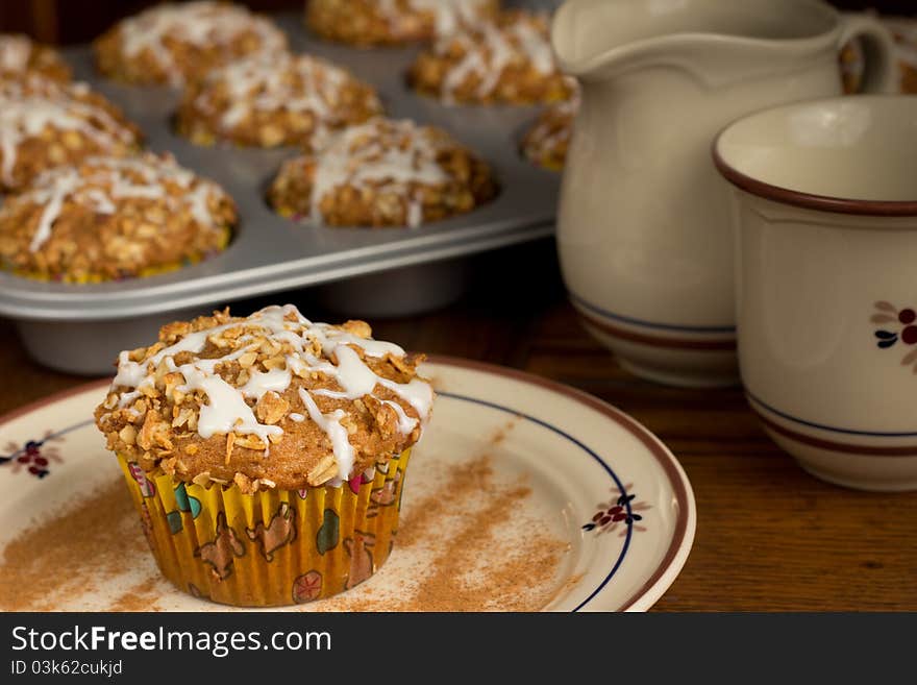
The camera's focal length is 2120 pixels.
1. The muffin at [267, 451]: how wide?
About 2.8 inches
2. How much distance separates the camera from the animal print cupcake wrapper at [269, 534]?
About 19.6 inches
